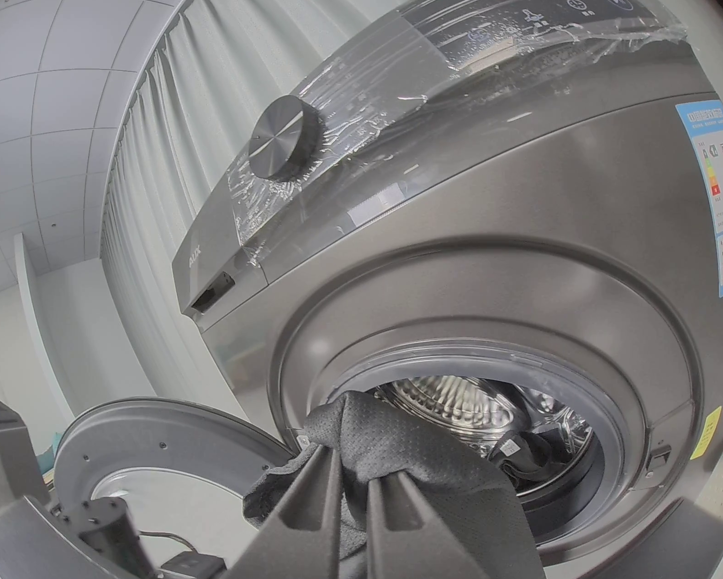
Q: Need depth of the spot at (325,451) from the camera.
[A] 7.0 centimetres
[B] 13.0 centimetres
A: [A]
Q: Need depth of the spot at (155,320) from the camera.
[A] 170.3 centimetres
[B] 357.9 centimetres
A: [A]
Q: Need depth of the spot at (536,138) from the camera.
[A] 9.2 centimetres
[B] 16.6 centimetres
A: [A]
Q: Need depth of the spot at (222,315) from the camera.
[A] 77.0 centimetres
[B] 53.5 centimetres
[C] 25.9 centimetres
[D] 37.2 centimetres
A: [C]
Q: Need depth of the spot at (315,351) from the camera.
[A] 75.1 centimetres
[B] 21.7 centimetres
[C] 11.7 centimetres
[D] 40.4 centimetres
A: [B]
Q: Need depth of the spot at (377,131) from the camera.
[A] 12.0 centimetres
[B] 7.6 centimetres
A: [A]
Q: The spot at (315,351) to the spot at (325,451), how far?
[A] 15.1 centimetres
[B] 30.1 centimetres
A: [A]
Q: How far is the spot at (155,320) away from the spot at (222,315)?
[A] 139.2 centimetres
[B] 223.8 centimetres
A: [B]
